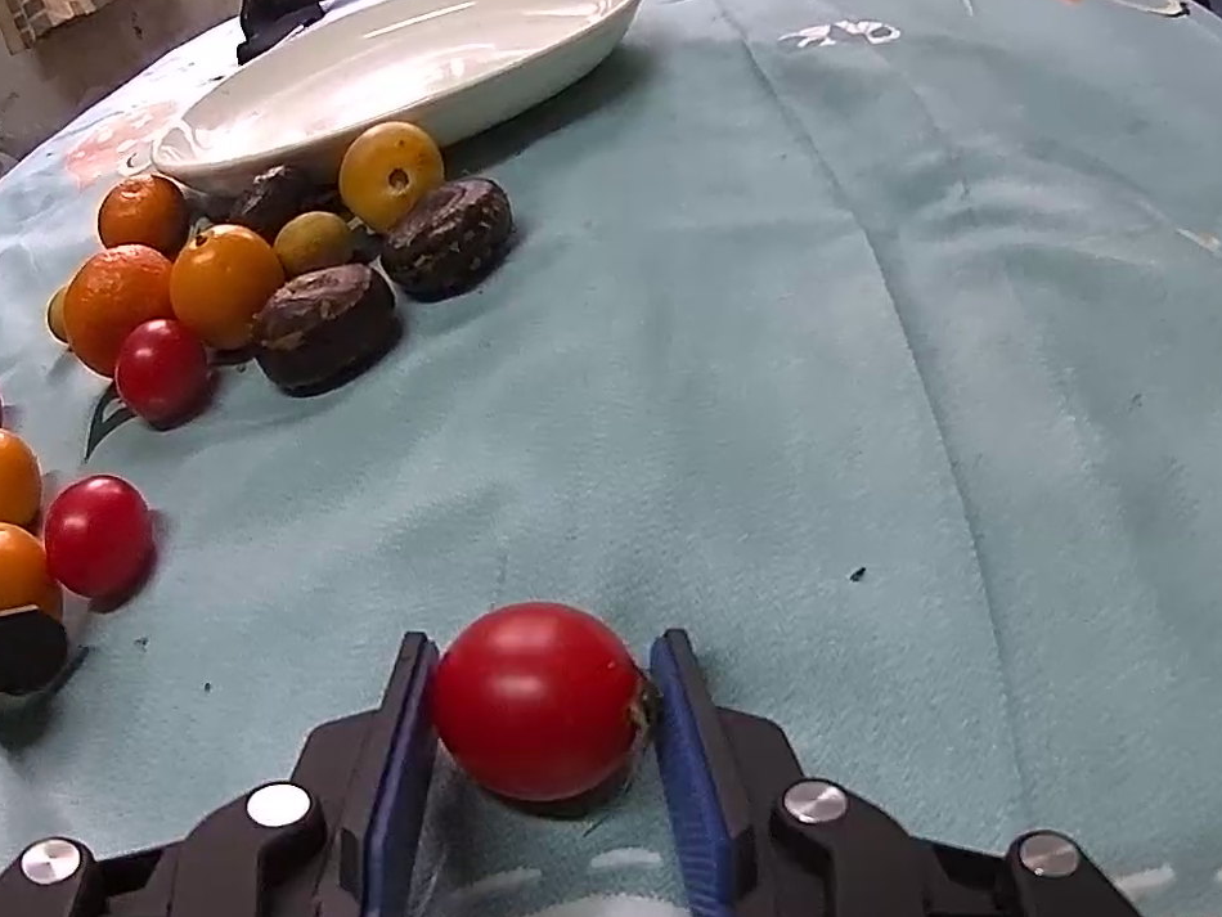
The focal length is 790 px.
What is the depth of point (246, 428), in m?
0.208
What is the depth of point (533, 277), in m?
0.217
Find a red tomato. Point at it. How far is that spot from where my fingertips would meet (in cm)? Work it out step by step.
Where the fingertips would meet: pixel (557, 673), depth: about 12.9 cm
Red tomato: pixel (534, 699), depth: about 10.2 cm
Forward = object depth - fingertip depth = 10.2 - 12.9 = -2.7 cm
Right of the fingertips: about -0.3 cm
Down from the fingertips: about -0.4 cm
Total distance = sqrt(forward^2 + right^2 + down^2) = sqrt((-2.7)^2 + (-0.3)^2 + (-0.4)^2) = 2.7 cm
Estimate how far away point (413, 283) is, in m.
0.221
